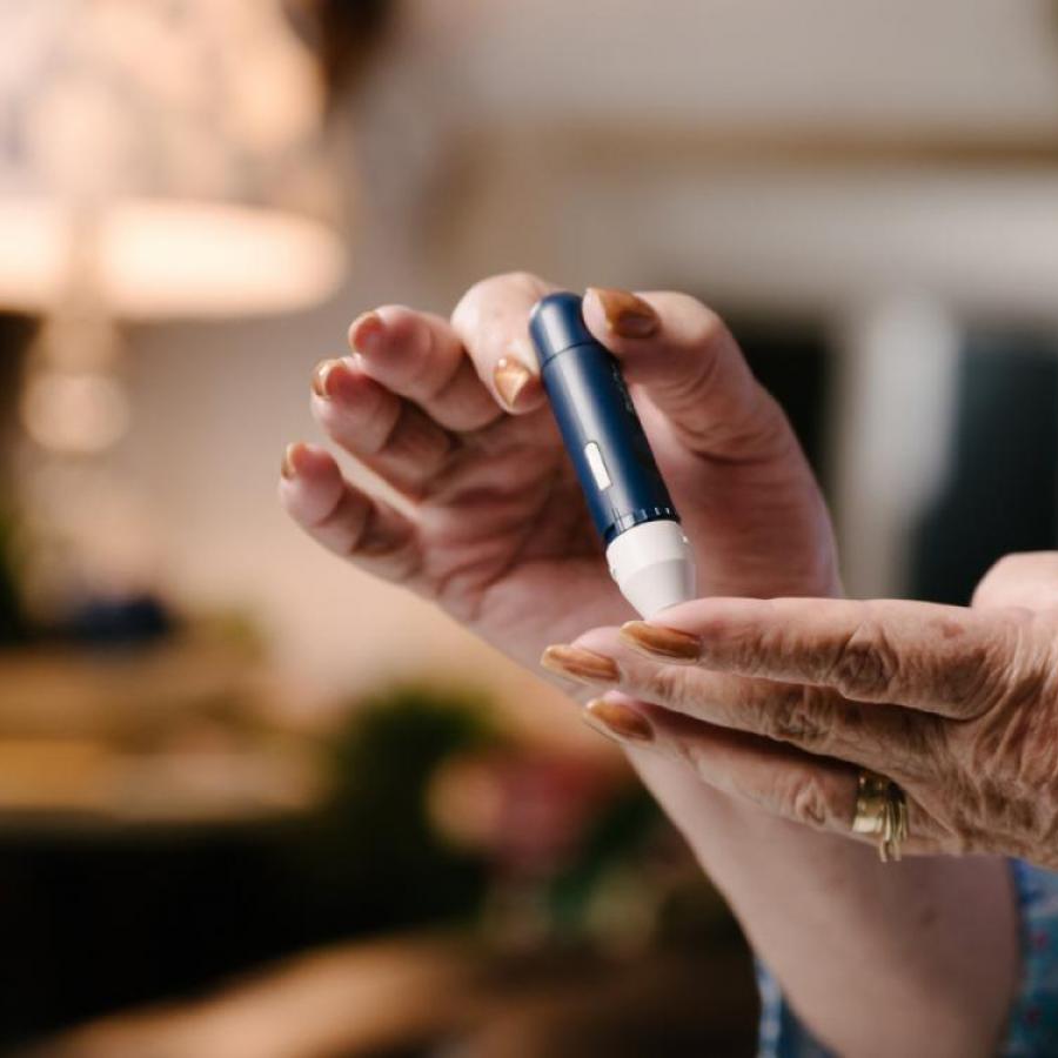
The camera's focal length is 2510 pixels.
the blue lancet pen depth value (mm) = 583
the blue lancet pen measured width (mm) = 17
